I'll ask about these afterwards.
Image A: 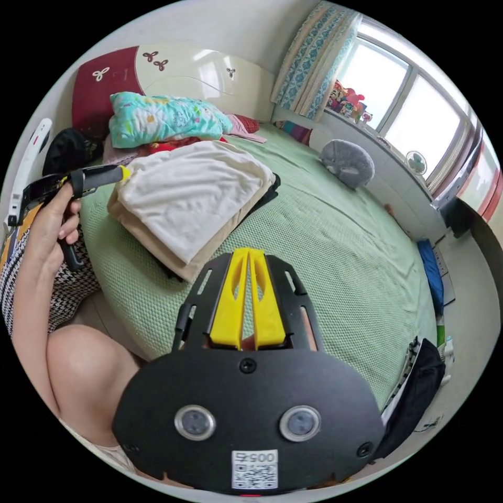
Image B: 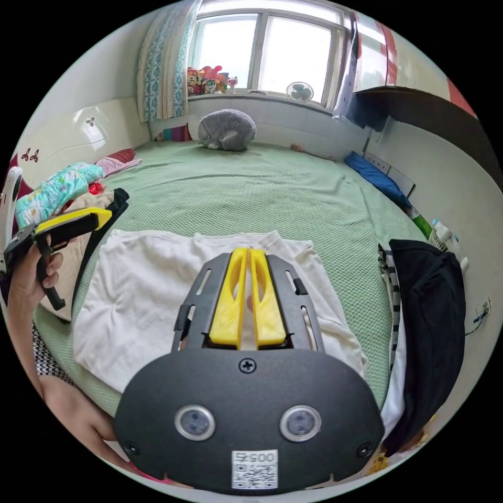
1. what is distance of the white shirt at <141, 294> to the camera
216 millimetres
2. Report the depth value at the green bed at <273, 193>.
455 millimetres
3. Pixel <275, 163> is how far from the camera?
754 millimetres
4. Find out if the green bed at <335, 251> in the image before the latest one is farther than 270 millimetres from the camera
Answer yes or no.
Yes
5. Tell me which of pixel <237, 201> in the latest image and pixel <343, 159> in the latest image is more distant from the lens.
Pixel <343, 159> in the latest image
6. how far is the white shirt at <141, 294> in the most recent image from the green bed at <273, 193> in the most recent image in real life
451 millimetres
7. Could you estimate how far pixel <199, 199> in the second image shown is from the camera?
405 millimetres
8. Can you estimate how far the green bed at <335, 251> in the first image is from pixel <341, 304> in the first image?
169 millimetres
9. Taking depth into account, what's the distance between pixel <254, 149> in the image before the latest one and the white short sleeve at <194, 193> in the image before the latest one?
664 millimetres
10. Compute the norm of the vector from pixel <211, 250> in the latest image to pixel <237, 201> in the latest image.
194 millimetres
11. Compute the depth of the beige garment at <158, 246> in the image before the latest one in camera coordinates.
243 millimetres
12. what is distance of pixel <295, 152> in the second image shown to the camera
1049 millimetres
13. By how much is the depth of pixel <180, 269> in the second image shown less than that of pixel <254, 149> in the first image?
465 millimetres
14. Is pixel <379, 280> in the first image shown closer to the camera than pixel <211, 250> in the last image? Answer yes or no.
No
